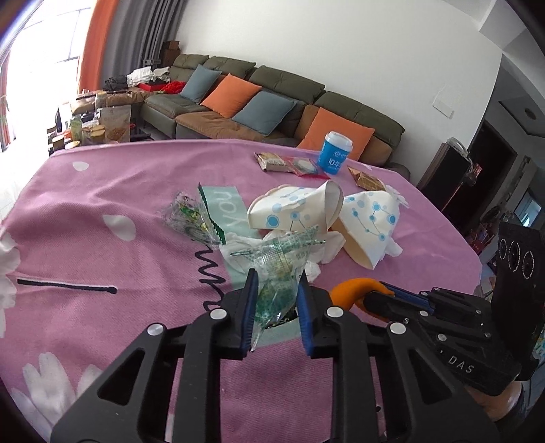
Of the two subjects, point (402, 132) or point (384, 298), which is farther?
point (402, 132)

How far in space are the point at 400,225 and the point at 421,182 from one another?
154.5cm

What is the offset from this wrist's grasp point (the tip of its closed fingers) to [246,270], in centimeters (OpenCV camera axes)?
(-2.3, 0.7, 4.0)

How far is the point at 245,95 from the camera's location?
4.975ft

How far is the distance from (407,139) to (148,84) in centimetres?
280.2

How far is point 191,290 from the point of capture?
0.141 metres

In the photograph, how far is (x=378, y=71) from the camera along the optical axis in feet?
4.084

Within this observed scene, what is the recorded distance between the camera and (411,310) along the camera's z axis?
0.118 m

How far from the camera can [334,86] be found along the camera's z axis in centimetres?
148.7

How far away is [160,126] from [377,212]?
1914 millimetres

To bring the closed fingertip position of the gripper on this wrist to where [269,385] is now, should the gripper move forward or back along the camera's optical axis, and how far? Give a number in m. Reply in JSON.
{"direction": "back", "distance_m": 0.023}

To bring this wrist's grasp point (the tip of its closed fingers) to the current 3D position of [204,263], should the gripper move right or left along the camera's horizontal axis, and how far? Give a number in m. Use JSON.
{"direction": "left", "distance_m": 0.058}

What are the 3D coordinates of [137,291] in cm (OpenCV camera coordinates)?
(-10.0, 5.1, 12.2)

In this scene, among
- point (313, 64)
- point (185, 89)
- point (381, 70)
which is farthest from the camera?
point (185, 89)

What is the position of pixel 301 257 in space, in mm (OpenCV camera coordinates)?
(15, 20, 112)

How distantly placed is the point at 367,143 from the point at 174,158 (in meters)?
1.355

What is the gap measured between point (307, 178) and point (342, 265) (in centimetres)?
17.7

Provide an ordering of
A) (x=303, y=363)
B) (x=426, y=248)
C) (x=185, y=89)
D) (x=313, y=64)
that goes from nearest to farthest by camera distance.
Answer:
(x=303, y=363) < (x=426, y=248) < (x=313, y=64) < (x=185, y=89)

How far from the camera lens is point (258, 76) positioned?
1602 mm

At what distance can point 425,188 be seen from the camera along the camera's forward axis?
1298 millimetres

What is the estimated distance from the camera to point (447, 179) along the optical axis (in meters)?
1.177

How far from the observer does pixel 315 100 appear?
148.0cm

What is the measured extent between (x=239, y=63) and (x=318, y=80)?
834mm

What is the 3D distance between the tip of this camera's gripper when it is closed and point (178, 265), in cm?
7.9

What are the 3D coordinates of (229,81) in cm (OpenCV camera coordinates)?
(-40.4, -124.9, 154.6)

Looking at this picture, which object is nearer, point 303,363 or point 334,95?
point 303,363

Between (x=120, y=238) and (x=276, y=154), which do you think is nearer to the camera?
(x=120, y=238)
